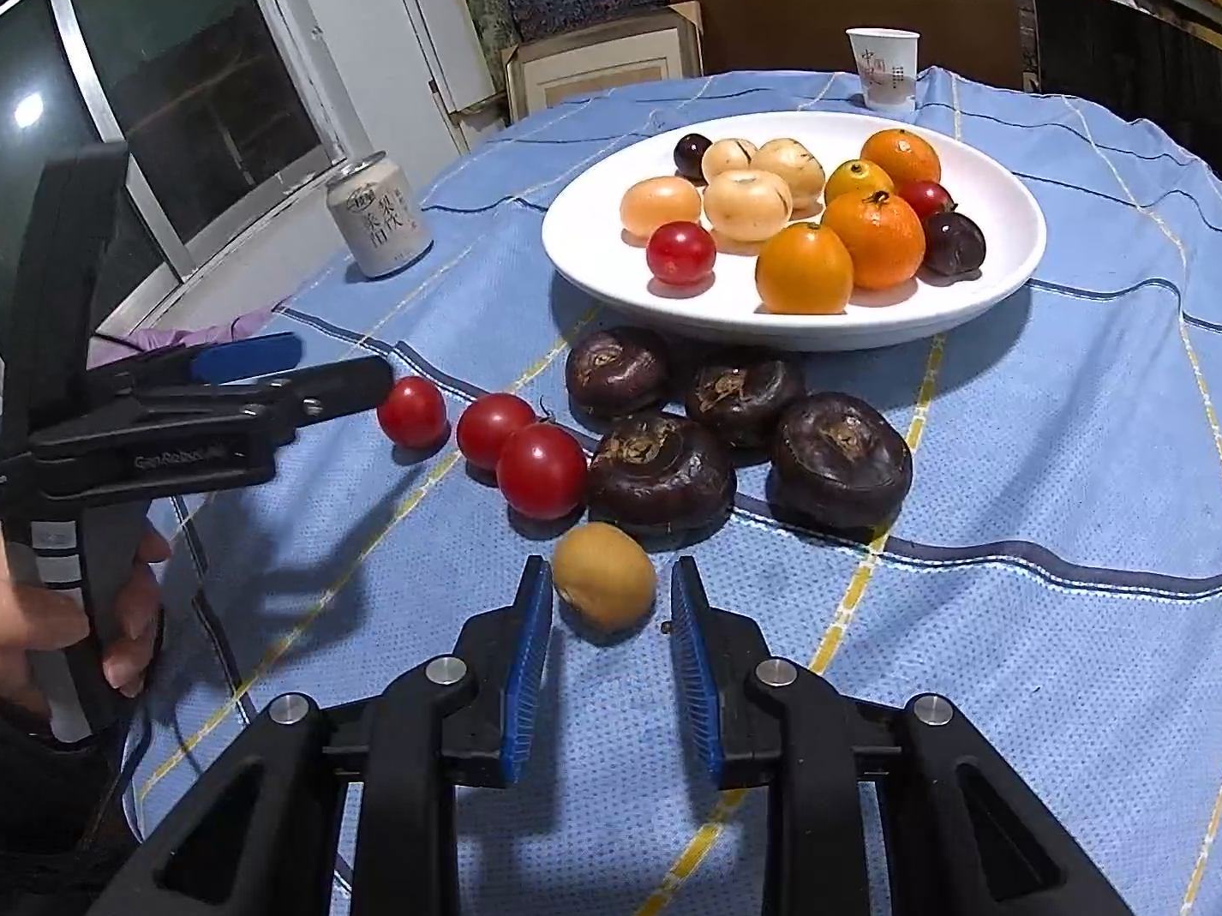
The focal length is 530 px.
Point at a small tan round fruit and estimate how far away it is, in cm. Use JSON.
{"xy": [601, 568], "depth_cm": 13.0}
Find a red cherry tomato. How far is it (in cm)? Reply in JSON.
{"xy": [544, 468], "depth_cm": 16.0}
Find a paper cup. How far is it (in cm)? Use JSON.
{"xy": [887, 54], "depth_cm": 33.9}
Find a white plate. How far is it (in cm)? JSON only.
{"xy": [582, 232], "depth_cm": 26.6}
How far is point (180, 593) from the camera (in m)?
0.197
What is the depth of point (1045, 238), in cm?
15.4
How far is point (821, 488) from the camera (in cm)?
13.4
